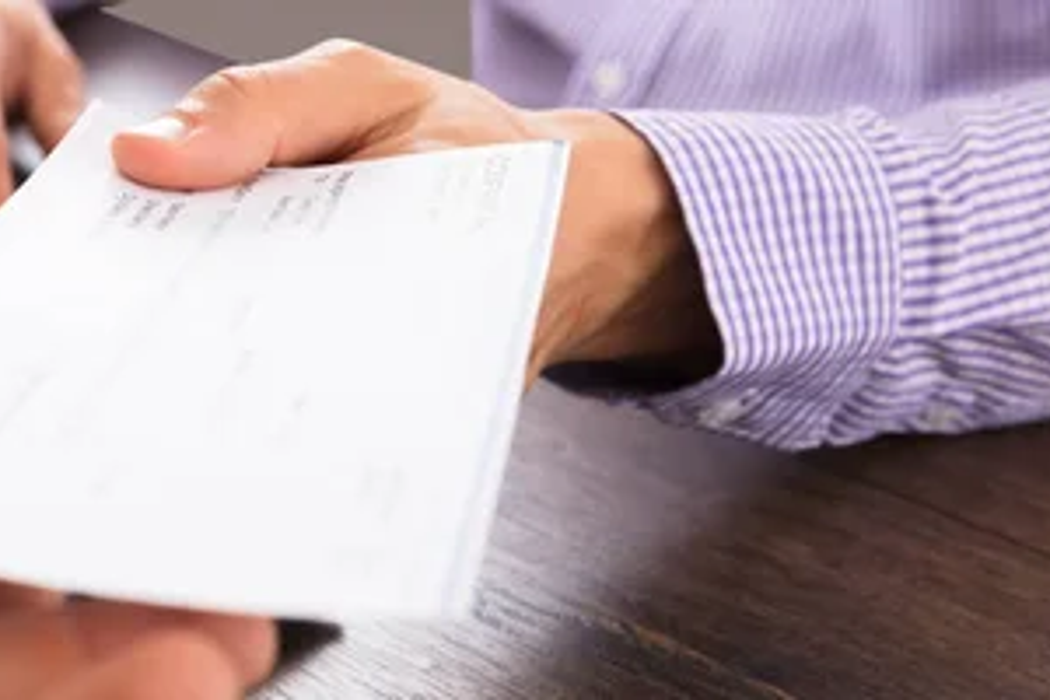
The camera is separated from the paper document by 61 centimeters.
Depth comparison of the spot at x=523, y=29 and the shirt cuff: the farther is the spot at x=523, y=29.
Measured from the camera, the farther of the spot at x=1030, y=15 and the spot at x=831, y=232 is the spot at x=1030, y=15.
The spot at x=736, y=166 lies at roughly 78 centimeters from the camera.
